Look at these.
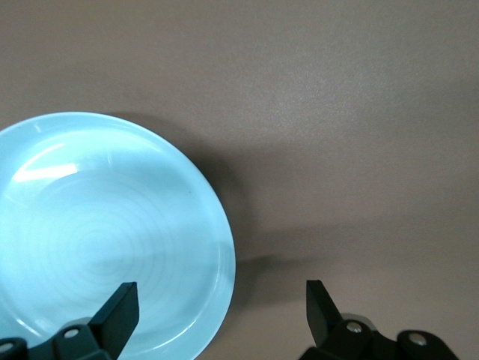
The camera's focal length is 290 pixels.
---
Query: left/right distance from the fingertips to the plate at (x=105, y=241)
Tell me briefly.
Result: 8.2 cm left, roughly.
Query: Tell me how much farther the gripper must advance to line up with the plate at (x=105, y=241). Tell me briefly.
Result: Around 3.6 cm to go.
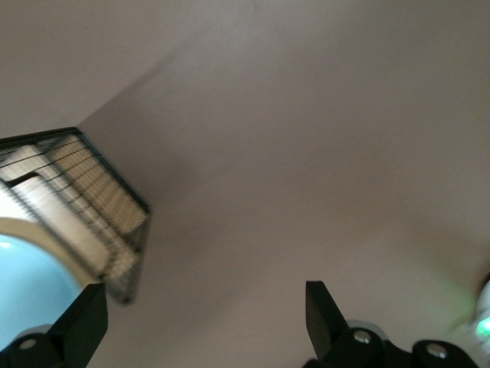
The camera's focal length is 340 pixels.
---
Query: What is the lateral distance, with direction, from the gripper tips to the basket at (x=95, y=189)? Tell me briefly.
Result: 16.1 cm left.
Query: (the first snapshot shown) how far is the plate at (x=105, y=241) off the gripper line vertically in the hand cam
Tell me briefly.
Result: Approximately 1.5 cm up.
